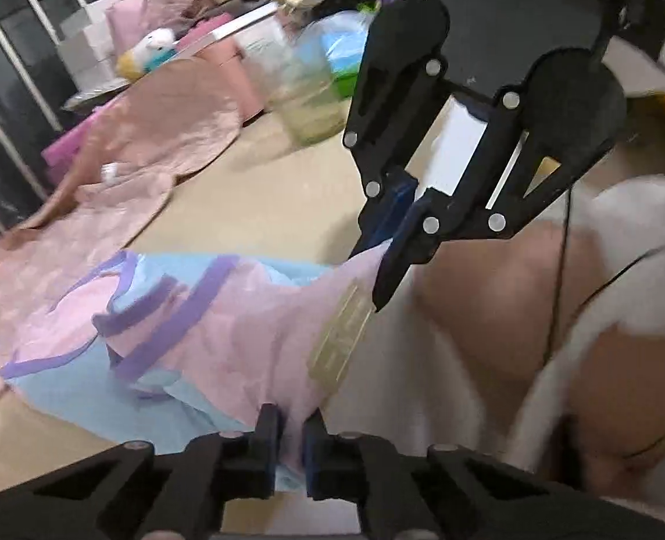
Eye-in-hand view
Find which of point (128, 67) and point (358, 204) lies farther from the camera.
point (128, 67)
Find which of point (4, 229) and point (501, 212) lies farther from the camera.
point (4, 229)
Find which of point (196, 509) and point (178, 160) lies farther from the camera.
point (178, 160)
